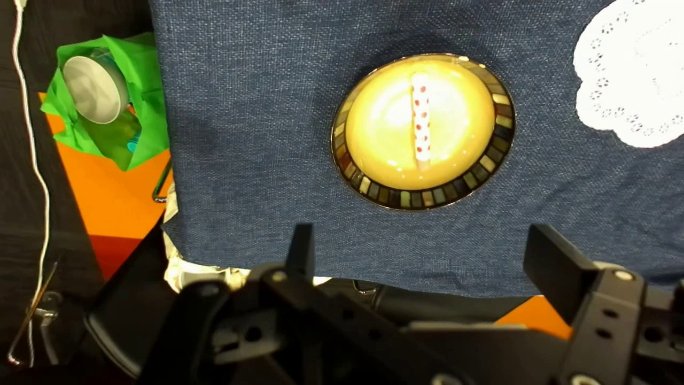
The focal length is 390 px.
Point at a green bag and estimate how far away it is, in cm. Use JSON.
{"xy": [98, 139], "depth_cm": 100.1}
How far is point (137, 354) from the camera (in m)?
0.67
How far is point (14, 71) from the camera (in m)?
1.17
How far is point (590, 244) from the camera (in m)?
0.61
